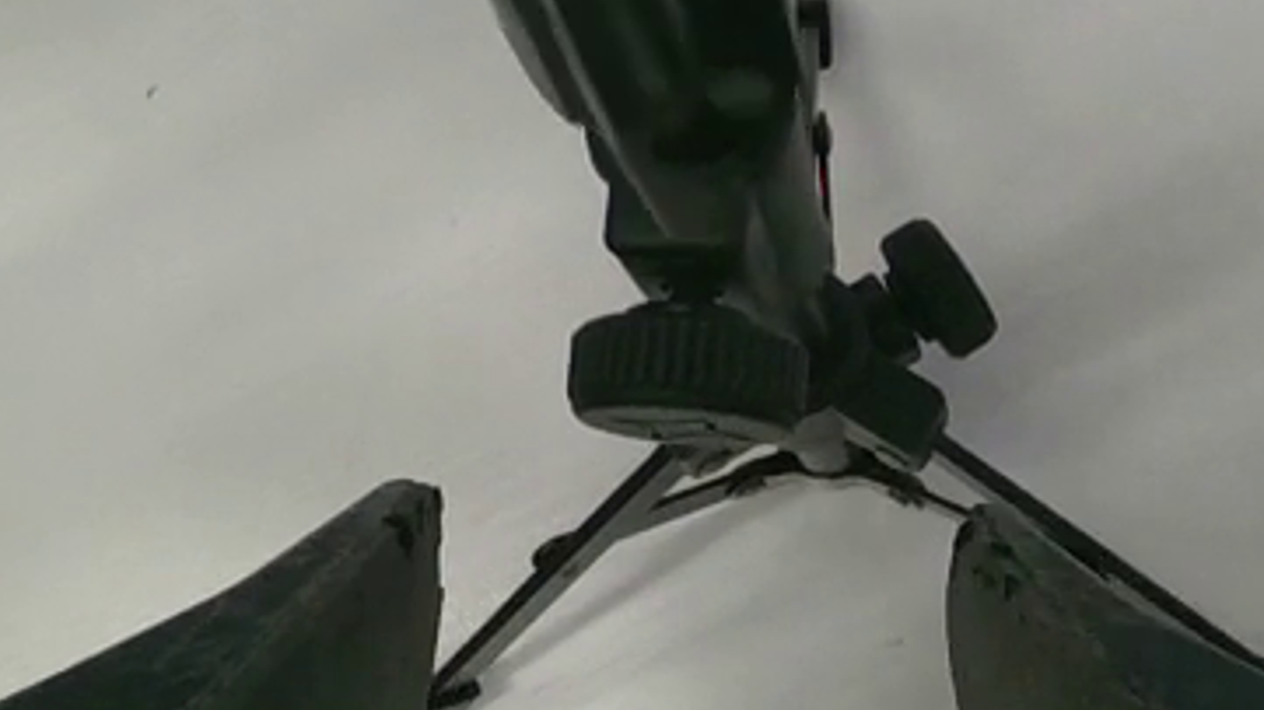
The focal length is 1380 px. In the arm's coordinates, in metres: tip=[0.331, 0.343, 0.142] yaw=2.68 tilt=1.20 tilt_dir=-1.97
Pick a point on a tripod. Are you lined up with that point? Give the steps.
Tripod: pixel (681, 372)
Where the gripper would land if lowered vertically: (686, 527)
Error right in the image ≈ 0.004 m
Error up in the image ≈ 0.007 m
Image right, in the arm's axes = (cos(yaw), sin(yaw)) = (cos(2.68), sin(2.68)) = (-0.895, 0.445)
Image up, in the arm's axes = (-sin(yaw), cos(yaw)) = (-0.445, -0.895)
Move = error right × image right + error up × image up = 0.004 × (-0.895, 0.445) + 0.007 × (-0.445, -0.895) = (-0.007, -0.004) m
New position = tip + move = (0.331, 0.343) + (-0.007, -0.004) = (0.324, 0.339) m
Length of the move = √((-0.007)² + (-0.004)²) = 0.008 m
Lined up (within 0.02 m)? 0.008 < 0.02, so yes
